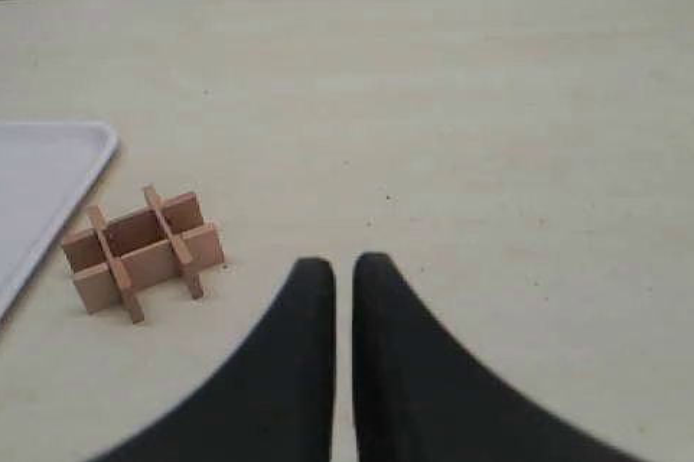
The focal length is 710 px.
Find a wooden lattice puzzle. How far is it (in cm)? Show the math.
Pixel: (162, 241)
Opposite edges: (72, 278), (215, 228)
Apparent size = √((215 − 72)² + (278 − 228)²) = 151 px
Physical size ≈ 7.5 cm
Depth = focal length × physical size ÷ apparent size = 710 × 7.5 ÷ 151 = 35.3 cm
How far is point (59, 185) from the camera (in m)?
0.460
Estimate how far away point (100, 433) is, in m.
0.311
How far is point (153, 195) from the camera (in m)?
0.402
